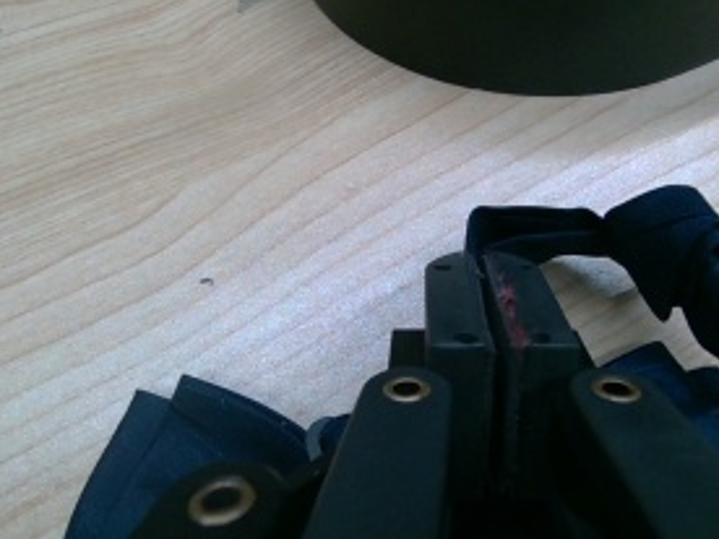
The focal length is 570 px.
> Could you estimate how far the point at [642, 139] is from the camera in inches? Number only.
5.0
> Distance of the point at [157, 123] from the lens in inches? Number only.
5.8
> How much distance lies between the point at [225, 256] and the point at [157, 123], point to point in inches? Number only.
1.8
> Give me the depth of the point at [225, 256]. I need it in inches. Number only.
5.0
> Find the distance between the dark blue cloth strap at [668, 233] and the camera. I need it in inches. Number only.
3.2
